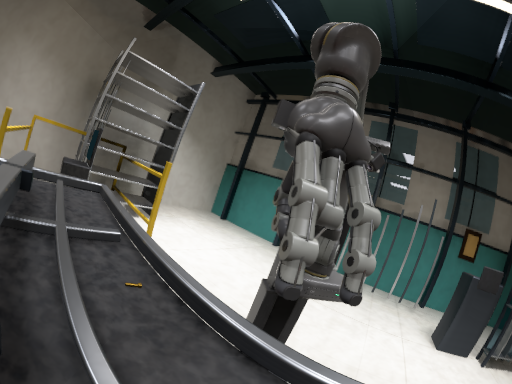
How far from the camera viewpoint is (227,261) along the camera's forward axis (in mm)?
3472

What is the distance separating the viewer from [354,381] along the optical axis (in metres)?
0.292

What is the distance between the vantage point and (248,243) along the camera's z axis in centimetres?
517.9

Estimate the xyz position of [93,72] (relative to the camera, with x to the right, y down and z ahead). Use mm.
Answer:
(-3836, -2821, 3309)

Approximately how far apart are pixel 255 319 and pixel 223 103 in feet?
23.306

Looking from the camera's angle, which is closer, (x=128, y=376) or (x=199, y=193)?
(x=128, y=376)

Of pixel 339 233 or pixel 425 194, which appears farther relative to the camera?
pixel 425 194

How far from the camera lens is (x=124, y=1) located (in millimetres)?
2972

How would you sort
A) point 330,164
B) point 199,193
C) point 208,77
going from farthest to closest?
1. point 199,193
2. point 208,77
3. point 330,164

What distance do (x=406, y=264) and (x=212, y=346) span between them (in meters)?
5.385

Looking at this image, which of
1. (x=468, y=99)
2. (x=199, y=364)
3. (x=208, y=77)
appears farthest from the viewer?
(x=208, y=77)

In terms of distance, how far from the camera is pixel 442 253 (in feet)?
10.922

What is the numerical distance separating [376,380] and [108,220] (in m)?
2.530

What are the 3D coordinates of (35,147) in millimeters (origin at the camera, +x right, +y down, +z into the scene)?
(-4917, -992, 2716)

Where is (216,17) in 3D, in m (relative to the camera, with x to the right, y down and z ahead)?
(-0.934, -4.125, 3.681)

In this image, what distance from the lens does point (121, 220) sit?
2.939 feet

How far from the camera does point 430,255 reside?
12.033ft

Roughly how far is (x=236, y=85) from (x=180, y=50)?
2.603 meters

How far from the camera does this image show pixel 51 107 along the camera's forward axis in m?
2.782

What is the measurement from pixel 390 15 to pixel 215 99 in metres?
5.726

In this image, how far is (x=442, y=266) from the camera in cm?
341.4

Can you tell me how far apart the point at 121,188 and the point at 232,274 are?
13.148 feet

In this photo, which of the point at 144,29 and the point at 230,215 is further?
the point at 230,215
